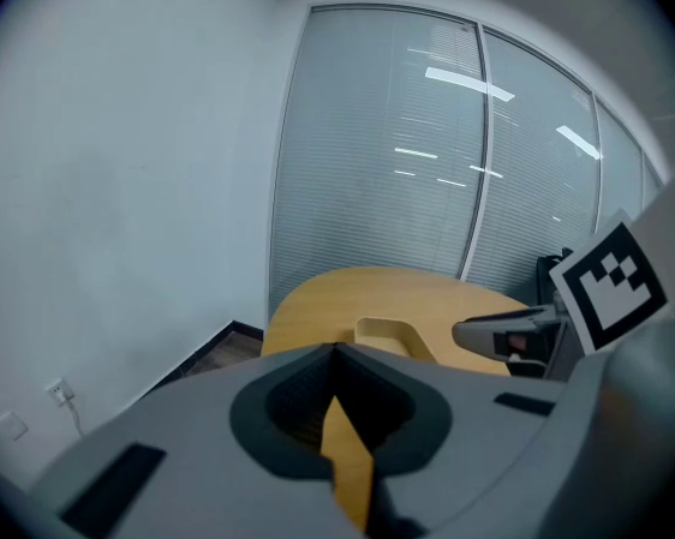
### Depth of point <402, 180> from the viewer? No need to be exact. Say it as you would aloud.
Seventy-five centimetres

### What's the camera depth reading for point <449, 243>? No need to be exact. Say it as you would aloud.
Eighty-one centimetres

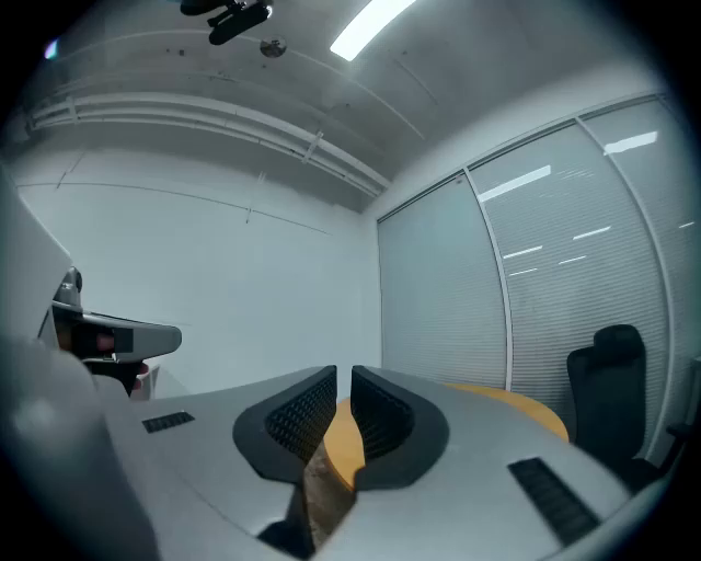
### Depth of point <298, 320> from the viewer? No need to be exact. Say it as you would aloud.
One hundred twenty-nine centimetres

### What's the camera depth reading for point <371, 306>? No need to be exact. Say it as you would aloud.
One hundred sixty centimetres

